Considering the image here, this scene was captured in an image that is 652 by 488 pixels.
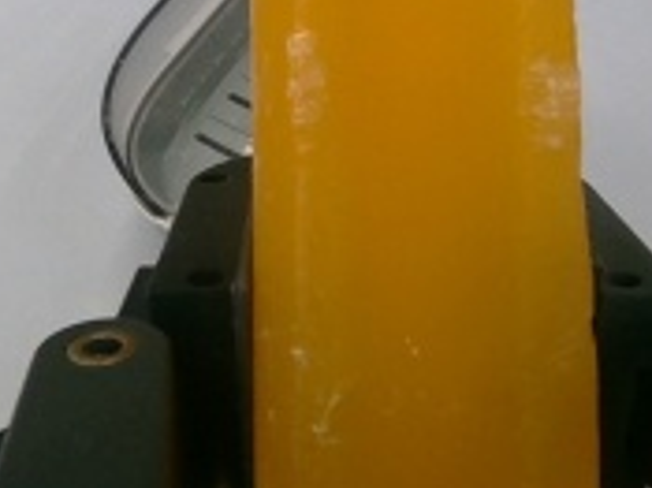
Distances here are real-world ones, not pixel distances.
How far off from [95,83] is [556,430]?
0.25m

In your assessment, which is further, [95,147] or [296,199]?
[95,147]

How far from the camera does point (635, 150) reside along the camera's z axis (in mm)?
266

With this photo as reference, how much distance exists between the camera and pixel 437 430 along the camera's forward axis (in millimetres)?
76

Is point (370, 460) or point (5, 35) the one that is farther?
point (5, 35)

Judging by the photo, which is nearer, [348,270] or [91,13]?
[348,270]

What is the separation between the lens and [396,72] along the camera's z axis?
3.13 inches

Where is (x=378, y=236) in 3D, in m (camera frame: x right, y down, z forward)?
(0.005, -0.001, 0.078)

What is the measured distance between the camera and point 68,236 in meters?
0.27

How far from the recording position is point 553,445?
0.08m

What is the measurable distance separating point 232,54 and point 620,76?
0.431 feet

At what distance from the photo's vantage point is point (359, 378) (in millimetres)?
76

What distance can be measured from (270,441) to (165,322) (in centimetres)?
1.6

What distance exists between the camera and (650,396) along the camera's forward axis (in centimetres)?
8.2

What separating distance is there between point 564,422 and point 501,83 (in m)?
0.03

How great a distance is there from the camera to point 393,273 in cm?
7.7

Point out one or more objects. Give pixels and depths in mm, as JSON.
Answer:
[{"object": "orange bar", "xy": [415, 225], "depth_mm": 78}, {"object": "dish", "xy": [180, 80], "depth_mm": 237}]

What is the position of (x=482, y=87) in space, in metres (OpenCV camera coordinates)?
(0.015, -0.015, 0.080)
